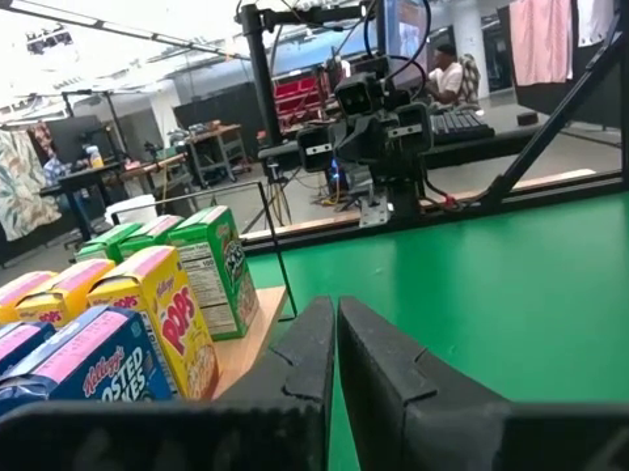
**What's the range from the camera to pixel (127, 382) (centimeters)?**
About 20.9 cm

**Please give distance of pixel (573, 266) from pixel (372, 178). Use centimeters.**
About 33.8 cm

**Depth-wise, which is further back, pixel (372, 178) or pixel (5, 51)?**
Pixel (5, 51)

**Can you measure pixel (5, 229) to pixel (5, 51) (centimeters)?**
About 210.2 cm

